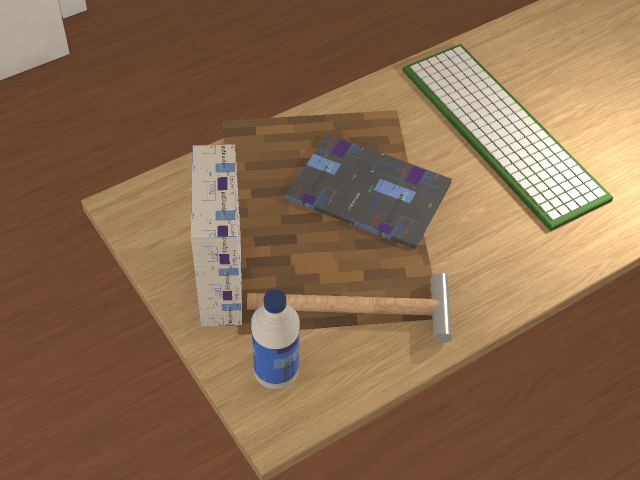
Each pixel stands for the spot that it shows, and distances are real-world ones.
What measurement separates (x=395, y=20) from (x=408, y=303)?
1714mm

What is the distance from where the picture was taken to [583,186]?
5.676 feet

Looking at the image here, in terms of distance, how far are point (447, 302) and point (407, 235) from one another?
0.149 m

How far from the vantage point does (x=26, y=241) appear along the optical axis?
2.558m

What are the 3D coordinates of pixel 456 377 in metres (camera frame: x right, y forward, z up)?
(0.308, 2.349, -0.310)

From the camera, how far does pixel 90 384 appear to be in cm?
231.6

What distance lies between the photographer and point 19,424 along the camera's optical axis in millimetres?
2251

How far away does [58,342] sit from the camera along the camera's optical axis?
2.381 metres

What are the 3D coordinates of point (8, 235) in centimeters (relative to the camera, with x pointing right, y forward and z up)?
(-76.7, 256.8, 1.1)

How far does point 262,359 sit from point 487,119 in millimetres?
649

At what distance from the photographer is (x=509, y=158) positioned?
1.765 meters

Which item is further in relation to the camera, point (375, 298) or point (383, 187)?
point (383, 187)

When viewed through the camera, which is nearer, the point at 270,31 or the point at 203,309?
the point at 203,309

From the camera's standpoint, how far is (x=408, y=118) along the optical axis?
6.042 feet

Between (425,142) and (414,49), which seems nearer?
(425,142)

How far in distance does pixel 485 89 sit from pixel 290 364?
69.1cm

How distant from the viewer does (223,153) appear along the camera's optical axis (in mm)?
1483
